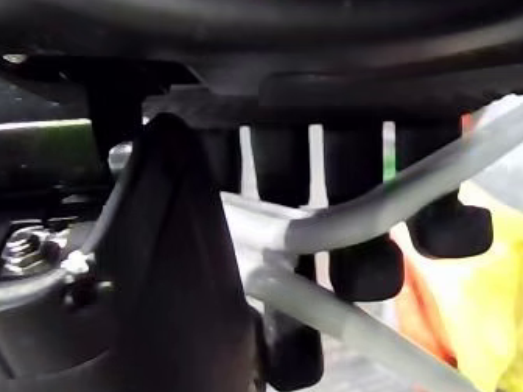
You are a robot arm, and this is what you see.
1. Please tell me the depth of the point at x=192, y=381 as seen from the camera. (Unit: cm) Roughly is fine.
7 centimetres
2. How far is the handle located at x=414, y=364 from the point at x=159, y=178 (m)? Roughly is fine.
0.10 metres
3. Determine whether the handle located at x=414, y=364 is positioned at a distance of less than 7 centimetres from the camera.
No
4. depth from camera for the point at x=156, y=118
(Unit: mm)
66 millimetres
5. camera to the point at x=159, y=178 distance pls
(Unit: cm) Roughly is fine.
6 centimetres
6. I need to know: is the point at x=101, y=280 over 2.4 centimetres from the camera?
Yes
